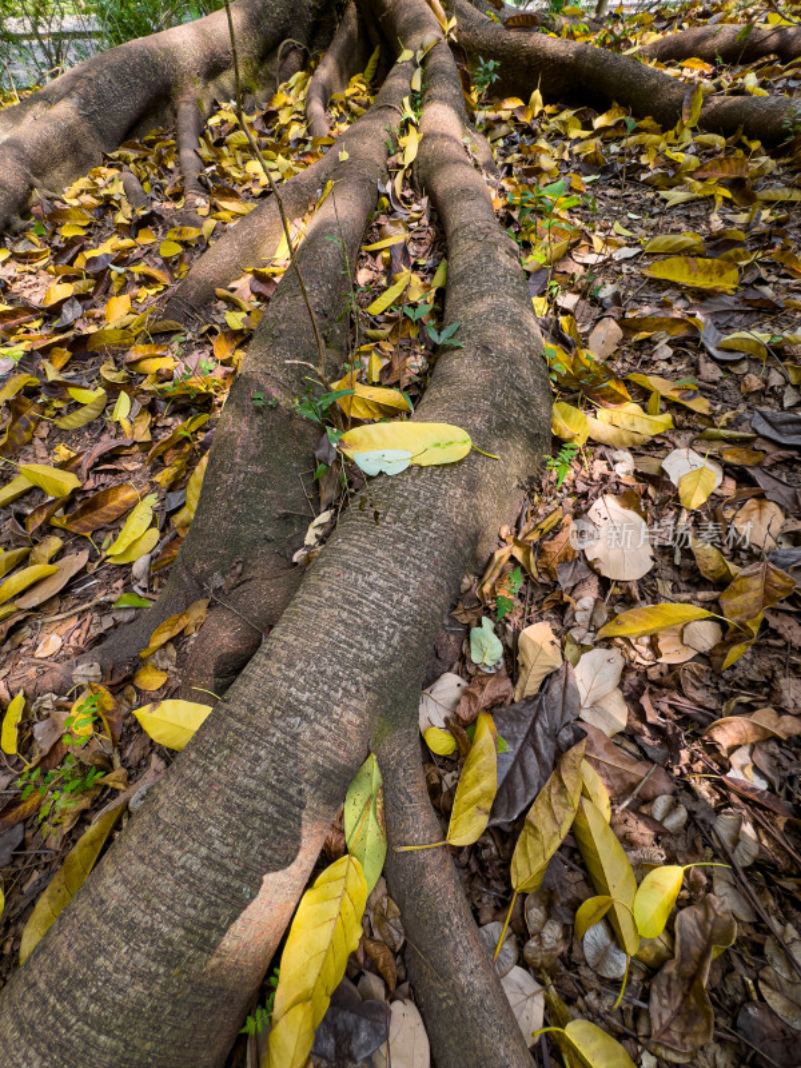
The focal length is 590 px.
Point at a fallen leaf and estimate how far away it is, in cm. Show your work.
Location: (531, 742)
Endpoints: (494, 825), (565, 664)
Apparent size = √((565 - 494)² + (825 - 664)²) = 176 px
Real size ≈ 14.8 cm
Depth = focal length × real size / apparent size = 590 × 14.8 / 176 = 49.6 cm
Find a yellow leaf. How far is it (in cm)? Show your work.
Location: (608, 871)
Endpoints: (582, 797), (636, 952)
Apparent size = √((636 - 582)² + (952 - 797)²) = 164 px
Real size ≈ 12.2 cm
Depth = focal length × real size / apparent size = 590 × 12.2 / 164 = 43.9 cm
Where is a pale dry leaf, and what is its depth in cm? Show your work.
Location: (525, 1000)
Endpoints: (515, 965), (536, 1040)
Apparent size = √((536 - 515)² + (1040 - 965)²) = 78 px
Real size ≈ 5.7 cm
Depth = focal length × real size / apparent size = 590 × 5.7 / 78 = 43.1 cm
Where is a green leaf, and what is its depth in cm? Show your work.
Location: (366, 821)
Endpoints: (367, 757), (369, 893)
Apparent size = √((369 - 367)² + (893 - 757)²) = 136 px
Real size ≈ 10.6 cm
Depth = focal length × real size / apparent size = 590 × 10.6 / 136 = 46.0 cm
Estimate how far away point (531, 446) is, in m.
0.62
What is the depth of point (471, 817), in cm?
46.5
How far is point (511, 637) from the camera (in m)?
0.55
